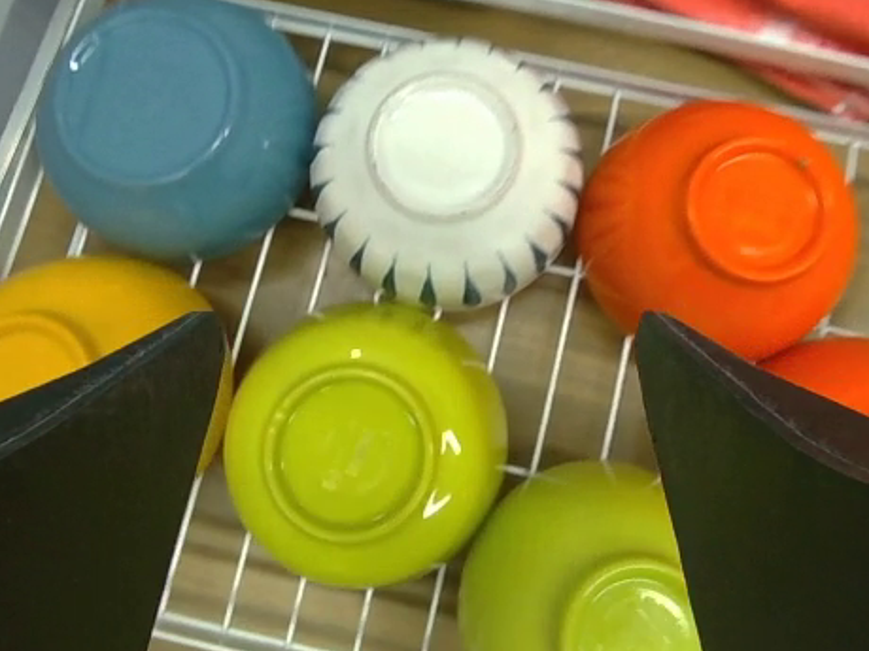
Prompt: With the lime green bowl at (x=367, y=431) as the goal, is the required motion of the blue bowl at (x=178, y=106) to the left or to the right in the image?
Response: right

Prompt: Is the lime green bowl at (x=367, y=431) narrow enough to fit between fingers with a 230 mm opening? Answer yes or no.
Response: yes

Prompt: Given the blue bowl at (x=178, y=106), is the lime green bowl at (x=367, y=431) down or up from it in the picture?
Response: down

